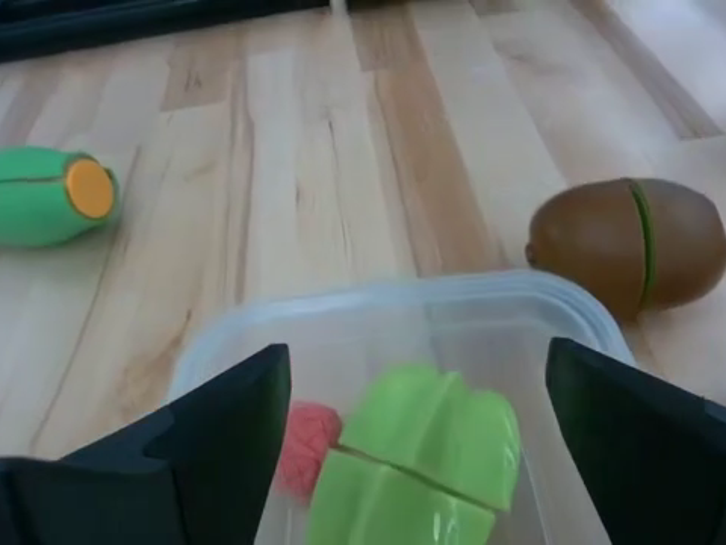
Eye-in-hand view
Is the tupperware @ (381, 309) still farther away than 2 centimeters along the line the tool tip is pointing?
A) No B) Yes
B

